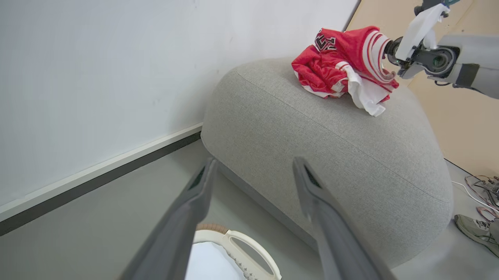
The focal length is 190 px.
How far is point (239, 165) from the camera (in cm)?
47.2
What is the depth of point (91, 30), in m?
0.283
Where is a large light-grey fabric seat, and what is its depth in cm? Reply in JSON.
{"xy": [331, 147], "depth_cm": 35.0}
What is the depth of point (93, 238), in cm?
38.0
